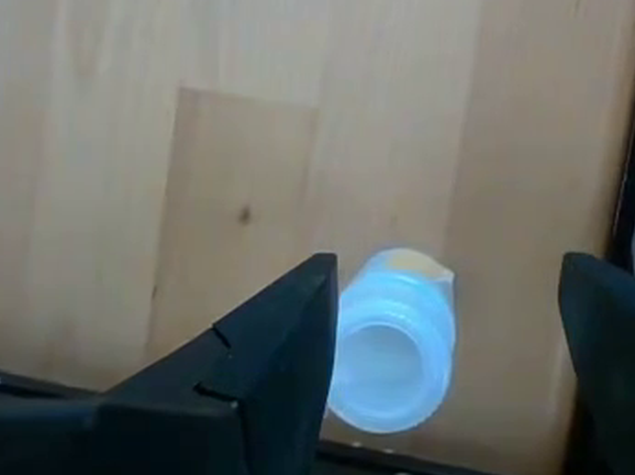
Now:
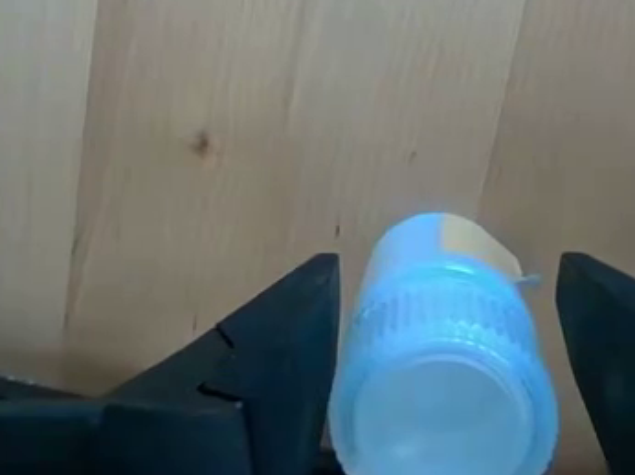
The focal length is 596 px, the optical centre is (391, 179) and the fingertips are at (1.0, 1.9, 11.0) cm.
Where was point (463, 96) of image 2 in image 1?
[426, 176]
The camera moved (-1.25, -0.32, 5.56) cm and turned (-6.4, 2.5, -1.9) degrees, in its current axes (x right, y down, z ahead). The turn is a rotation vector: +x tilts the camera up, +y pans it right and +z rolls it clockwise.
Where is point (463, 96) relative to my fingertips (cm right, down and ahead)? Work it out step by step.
In image 1: (426, 176)
Lens distortion: small
Corrected for the turn = (426, 176) rotated by (6.4, -2.5, 1.9) degrees = (401, 110)
Disparity in x = 401 - 463 = -62 px
Pixels from centre = 401 - 391 = 10 px
Depth = (focal length * move right - pixels from centre * move ahead) / disparity = (596 * (-1.25) - 10 * 5.56) / (-62) = (-745 - 55.6) / (-62) = -800.6 / (-62) = 12.9 cm
Right of the camera = (x - centre x) * depth / focal length = (463 - 391) * 12.9 / 596 = 1.6 cm
Down from the camera = (y - centre y) * depth / focal length = (96 - 179) * 12.9 / 596 = -1.8 cm
Offset = (right, down, depth) - fingertips = (1.6, -1.8, 12.9) - (1.0, 1.9, 11.0) = (0.6, -3.7, 1.9) cm
Between the fingers? no
